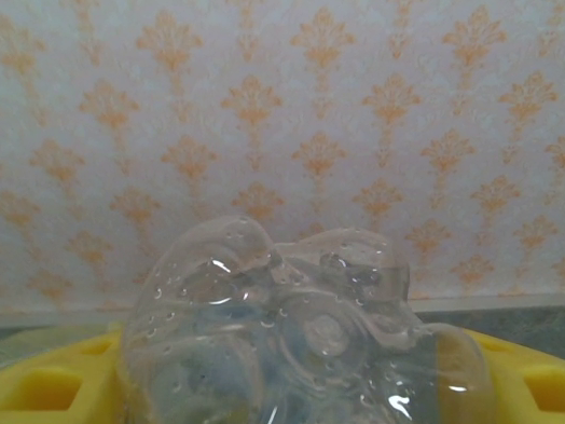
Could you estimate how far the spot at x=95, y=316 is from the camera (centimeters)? 58.8 cm
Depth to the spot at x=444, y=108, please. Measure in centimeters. 42.8 cm
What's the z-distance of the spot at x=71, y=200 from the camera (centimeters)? 49.1 cm
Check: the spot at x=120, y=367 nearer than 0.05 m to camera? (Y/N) N
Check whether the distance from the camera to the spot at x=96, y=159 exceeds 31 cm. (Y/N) Y
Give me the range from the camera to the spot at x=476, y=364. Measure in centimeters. 7.8 cm
